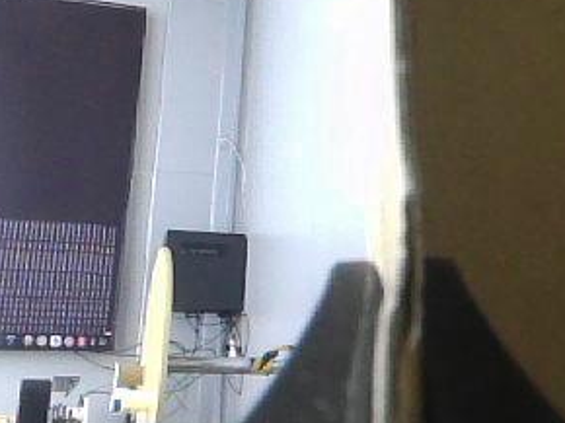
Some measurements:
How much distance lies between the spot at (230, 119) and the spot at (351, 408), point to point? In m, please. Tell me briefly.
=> The distance of the spot at (230, 119) from the spot at (351, 408) is about 4.92 m.
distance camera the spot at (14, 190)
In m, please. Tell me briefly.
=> From the viewpoint of this photo, the spot at (14, 190) is 4.63 m away.
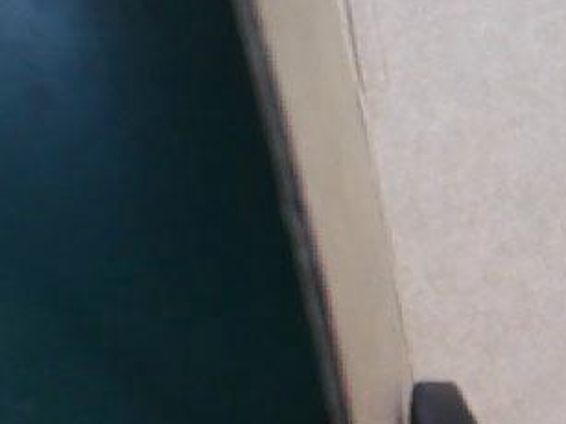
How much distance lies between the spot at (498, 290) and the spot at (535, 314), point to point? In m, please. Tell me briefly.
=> The distance of the spot at (498, 290) from the spot at (535, 314) is about 0.01 m.
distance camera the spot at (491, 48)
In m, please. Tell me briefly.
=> From the viewpoint of this photo, the spot at (491, 48) is 0.18 m away.
